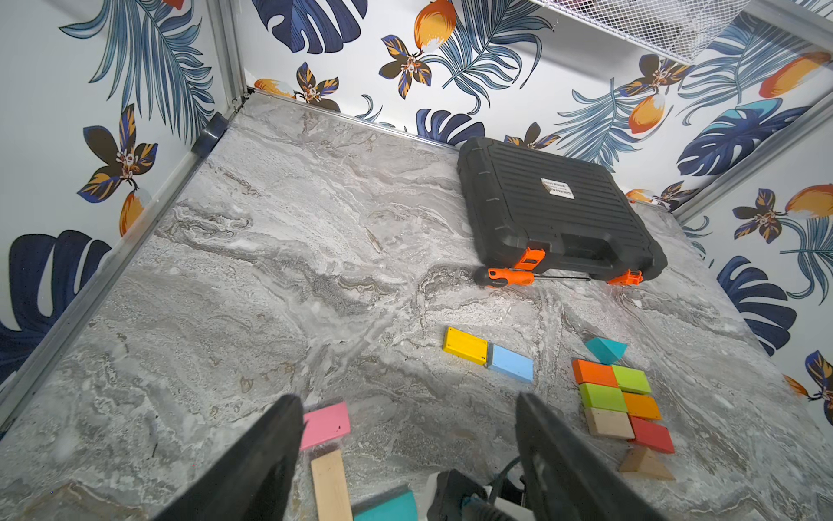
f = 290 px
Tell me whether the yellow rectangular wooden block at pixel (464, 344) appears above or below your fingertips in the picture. In the picture, the yellow rectangular wooden block at pixel (464, 344) is above the fingertips.
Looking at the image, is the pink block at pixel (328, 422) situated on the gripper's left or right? Easy: left.
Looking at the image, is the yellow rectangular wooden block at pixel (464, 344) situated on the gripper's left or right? Easy: right.
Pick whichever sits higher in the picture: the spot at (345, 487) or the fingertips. In the picture, the fingertips appear higher than the spot at (345, 487).
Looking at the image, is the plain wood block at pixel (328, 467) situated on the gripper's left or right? Easy: left.
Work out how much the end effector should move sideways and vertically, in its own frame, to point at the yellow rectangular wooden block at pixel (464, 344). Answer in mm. Move 74 mm right and 205 mm down.
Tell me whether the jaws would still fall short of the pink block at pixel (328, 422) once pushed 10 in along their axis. No
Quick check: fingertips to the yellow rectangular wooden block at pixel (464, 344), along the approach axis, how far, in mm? Close to 237 mm.
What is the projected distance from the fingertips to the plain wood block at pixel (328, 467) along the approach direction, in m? Around 0.102 m forward.
